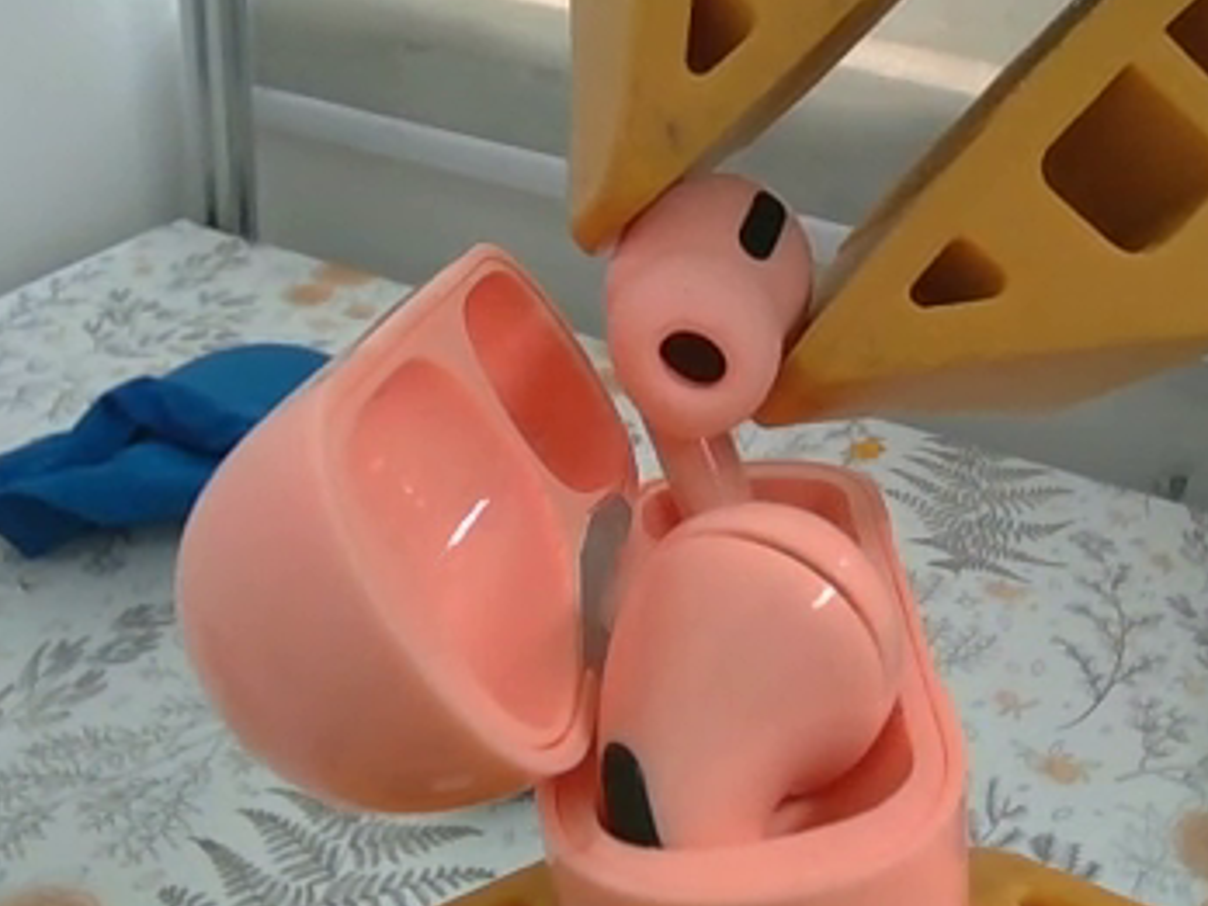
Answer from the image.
which way does the pink charging case @ (387, 543) need to move to get to the pink earbud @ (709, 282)? left or right?
Options: right | left

right

In image coordinates, must the pink earbud move up or down to reach the pink charging case @ (387, 543)?
Options: down | up

down

Relative to the pink earbud, is the pink charging case @ (387, 543) closer to or farther from the camera?
Options: farther | closer

closer

If the fingers spread to 0.9 inches, is the pink earbud too wide for them?
Options: Yes | No

No

